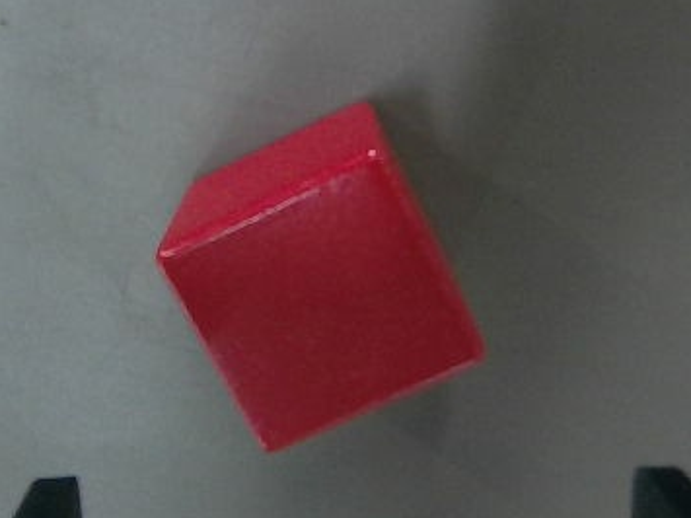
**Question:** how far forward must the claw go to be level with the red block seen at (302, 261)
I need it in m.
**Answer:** 0.015 meters

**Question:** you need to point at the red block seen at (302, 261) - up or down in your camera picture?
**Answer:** up

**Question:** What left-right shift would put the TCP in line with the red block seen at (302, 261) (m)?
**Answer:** left 0.008 meters

